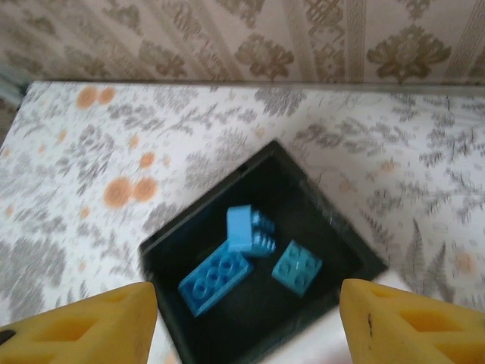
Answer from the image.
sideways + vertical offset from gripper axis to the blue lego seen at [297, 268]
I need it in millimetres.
Right: 44 mm / down: 99 mm.

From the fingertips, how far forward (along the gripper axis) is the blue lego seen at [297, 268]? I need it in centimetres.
About 12.4 cm.

